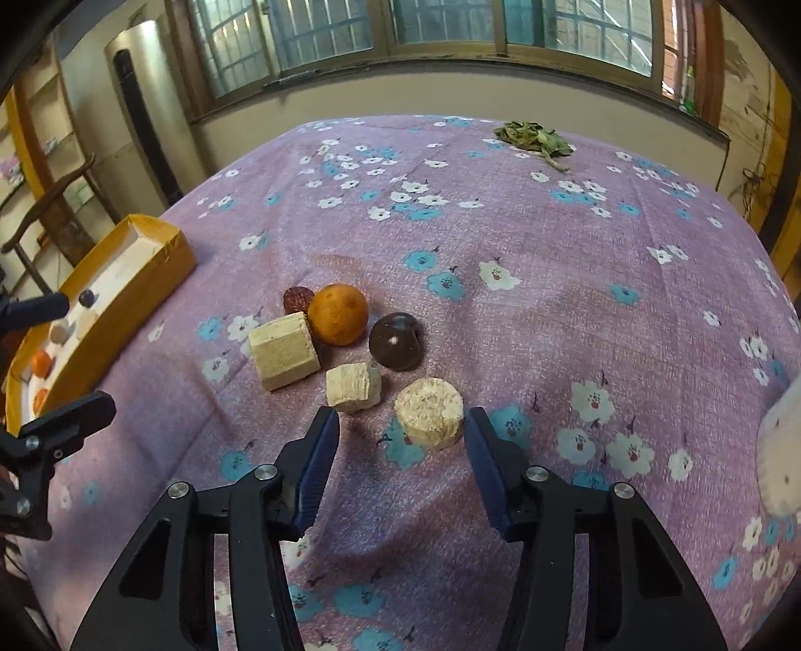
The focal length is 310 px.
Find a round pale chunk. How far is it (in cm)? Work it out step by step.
Location: (428, 418)
Endpoints: (414, 381), (450, 446)
Size in pixels = √((450 − 414)² + (446 − 381)²) = 74 px
Actual size ≈ 3.1 cm
Distance from the camera = focal length × actual size ÷ size in pixels = 310 × 3.1 ÷ 74 = 13.0 cm
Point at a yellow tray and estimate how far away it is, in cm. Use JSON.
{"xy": [165, 263], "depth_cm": 21.2}
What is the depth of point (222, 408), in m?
0.147
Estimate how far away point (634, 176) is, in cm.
27.7
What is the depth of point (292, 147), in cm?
39.9
